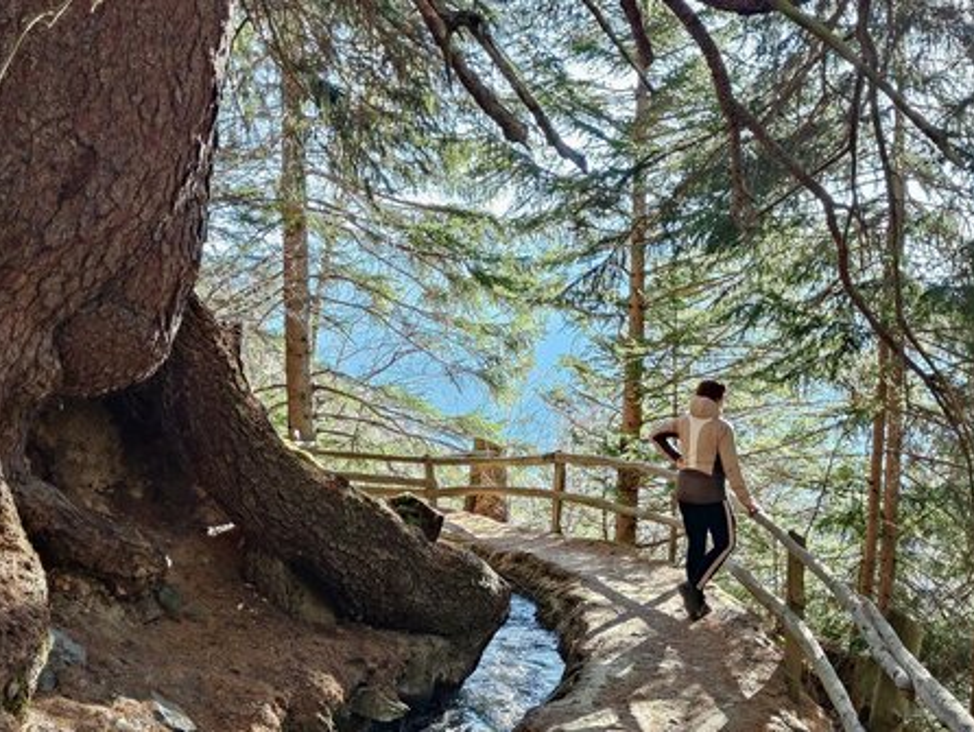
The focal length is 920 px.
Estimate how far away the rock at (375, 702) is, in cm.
489.6
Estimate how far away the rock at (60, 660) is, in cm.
371.5
